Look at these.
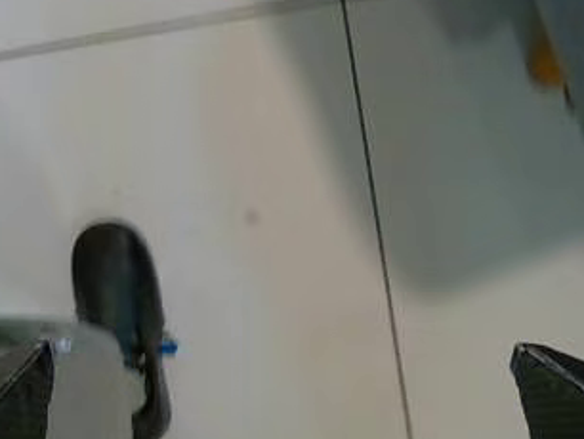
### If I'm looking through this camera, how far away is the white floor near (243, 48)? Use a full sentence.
From the look of it, the white floor near (243, 48) is 65.4 cm from the camera.

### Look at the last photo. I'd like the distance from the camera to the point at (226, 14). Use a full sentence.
Measured from the camera, the point at (226, 14) is 64.8 cm away.

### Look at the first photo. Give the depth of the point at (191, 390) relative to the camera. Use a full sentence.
The estimated depth of the point at (191, 390) from the camera is 65.2 cm.

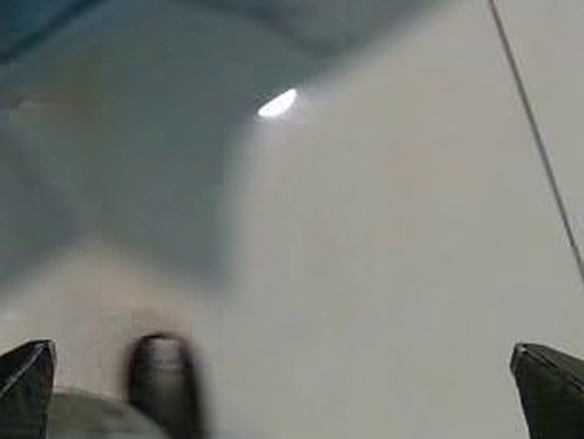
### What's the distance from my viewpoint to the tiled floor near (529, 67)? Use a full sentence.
From the look of it, the tiled floor near (529, 67) is 68.2 cm from the camera.

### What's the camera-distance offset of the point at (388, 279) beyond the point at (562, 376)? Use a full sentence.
The additional distance from the camera to the point at (388, 279), beyond the point at (562, 376), is 56.6 cm.

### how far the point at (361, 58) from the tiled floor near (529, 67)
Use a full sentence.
In the real scene, the point at (361, 58) and the tiled floor near (529, 67) are separated by 14.3 cm, point to point.

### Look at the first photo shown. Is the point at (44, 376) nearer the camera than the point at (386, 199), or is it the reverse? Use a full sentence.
Of the point at (44, 376) and the point at (386, 199), nearest the camera position is the point at (44, 376).

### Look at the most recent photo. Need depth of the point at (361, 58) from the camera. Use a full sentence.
From where the picture was taken, the point at (361, 58) is about 66.8 cm away.

